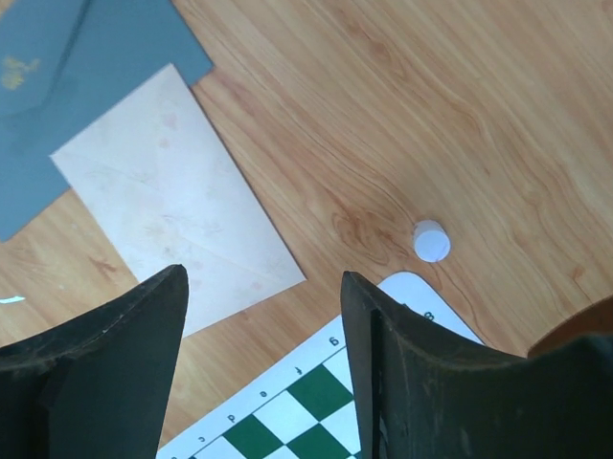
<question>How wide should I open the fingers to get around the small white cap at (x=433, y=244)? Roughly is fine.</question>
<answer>2 cm</answer>
